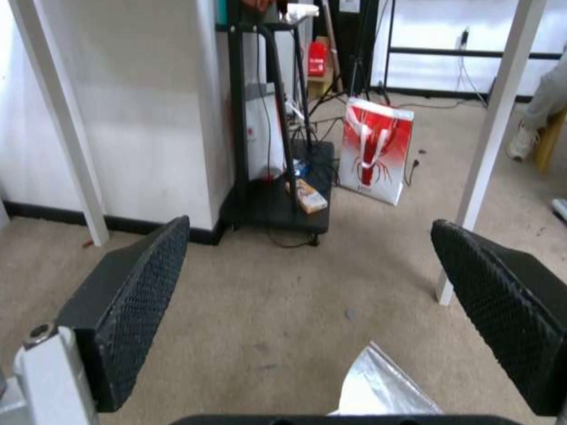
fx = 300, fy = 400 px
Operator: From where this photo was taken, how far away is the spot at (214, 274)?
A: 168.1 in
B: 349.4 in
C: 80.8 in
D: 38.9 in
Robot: D
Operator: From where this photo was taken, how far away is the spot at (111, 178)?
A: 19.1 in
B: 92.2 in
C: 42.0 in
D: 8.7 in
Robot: C
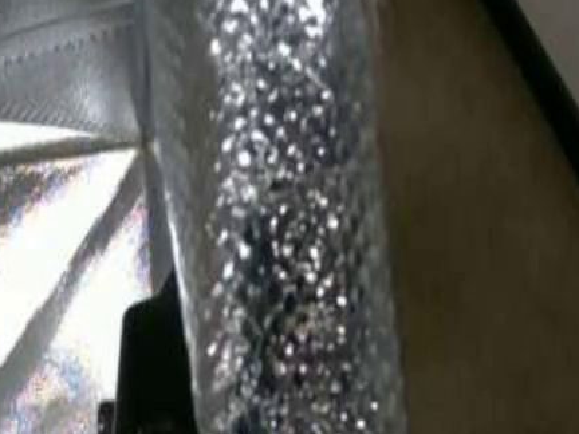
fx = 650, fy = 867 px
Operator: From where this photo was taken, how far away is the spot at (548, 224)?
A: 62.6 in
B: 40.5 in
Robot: B
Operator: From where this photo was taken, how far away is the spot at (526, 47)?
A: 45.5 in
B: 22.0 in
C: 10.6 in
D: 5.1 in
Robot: A
